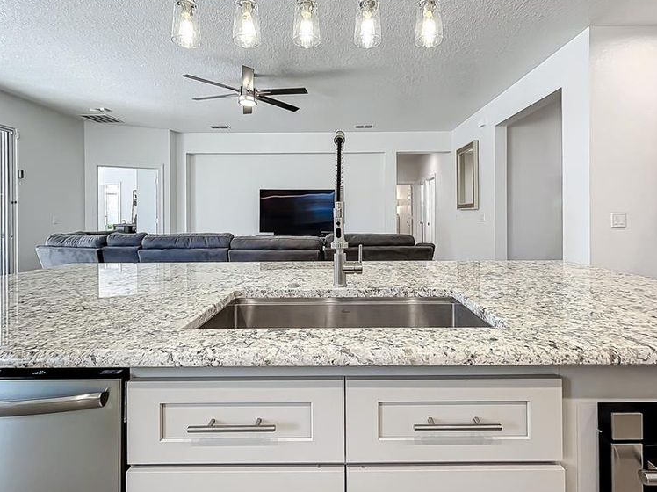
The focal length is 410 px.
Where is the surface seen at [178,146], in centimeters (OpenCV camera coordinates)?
(-261, -177, 715)

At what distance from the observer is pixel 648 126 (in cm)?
284

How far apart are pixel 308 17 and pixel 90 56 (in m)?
3.15

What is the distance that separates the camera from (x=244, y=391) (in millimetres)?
757

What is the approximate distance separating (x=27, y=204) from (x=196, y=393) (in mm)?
6072

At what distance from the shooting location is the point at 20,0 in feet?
8.58

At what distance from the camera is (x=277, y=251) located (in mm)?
3787

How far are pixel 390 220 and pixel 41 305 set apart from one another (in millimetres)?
6385

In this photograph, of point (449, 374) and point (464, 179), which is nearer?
point (449, 374)

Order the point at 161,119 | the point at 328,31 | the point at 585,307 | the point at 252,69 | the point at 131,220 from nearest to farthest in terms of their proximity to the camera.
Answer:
the point at 585,307 → the point at 328,31 → the point at 252,69 → the point at 161,119 → the point at 131,220

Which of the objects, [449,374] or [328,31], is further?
[328,31]

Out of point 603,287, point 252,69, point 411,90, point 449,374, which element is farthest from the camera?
point 411,90

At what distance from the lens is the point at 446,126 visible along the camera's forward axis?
6601 mm

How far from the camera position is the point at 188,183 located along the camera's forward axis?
7266mm

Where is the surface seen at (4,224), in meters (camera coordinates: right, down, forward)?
(-4.03, -0.29, 5.25)

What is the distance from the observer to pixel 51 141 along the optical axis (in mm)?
5901

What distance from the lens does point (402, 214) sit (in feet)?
34.8

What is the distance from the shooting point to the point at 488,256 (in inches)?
206

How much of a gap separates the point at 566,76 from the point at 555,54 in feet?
1.03

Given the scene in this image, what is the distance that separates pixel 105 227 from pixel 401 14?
23.2ft

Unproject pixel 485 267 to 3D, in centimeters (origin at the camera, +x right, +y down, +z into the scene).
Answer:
(69, 9, 177)

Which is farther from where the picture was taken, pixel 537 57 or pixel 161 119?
pixel 161 119

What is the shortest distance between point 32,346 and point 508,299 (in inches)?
42.7
